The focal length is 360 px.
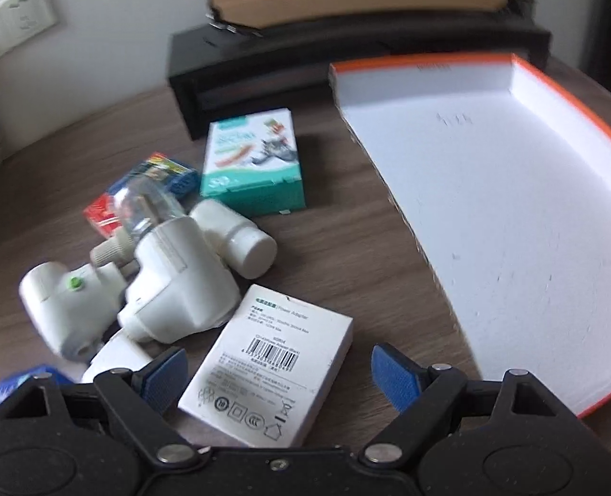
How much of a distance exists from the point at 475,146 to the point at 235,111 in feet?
0.813

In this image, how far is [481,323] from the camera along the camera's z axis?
0.182m

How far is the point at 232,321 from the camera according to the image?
17.5 cm

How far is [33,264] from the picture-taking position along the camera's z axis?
256 mm

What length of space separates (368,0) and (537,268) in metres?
0.321

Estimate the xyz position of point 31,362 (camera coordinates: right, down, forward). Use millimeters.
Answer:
(-199, 82, 193)

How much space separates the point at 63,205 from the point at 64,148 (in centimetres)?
15.1

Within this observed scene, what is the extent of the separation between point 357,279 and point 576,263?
162 millimetres

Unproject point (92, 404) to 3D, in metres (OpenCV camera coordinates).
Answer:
(-0.054, 0.040, 0.072)

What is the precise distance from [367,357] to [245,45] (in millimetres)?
300

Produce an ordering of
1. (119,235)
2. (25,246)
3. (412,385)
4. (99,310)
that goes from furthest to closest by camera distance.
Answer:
(25,246) → (119,235) → (99,310) → (412,385)

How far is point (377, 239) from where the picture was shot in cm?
23.1

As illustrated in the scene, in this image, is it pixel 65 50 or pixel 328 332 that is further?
pixel 65 50

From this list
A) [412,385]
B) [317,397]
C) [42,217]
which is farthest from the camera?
[42,217]

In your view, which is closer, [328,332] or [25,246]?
[328,332]

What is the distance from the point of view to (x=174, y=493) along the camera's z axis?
0.043 m

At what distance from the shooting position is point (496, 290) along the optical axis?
0.638ft

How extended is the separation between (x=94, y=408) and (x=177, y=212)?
0.153m

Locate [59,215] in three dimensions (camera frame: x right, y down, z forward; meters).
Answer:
(-0.245, -0.036, 0.295)

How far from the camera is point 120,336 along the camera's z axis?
17.2cm

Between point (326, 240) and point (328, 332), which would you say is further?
point (326, 240)

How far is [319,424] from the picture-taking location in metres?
0.160

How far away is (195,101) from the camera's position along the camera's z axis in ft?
1.086
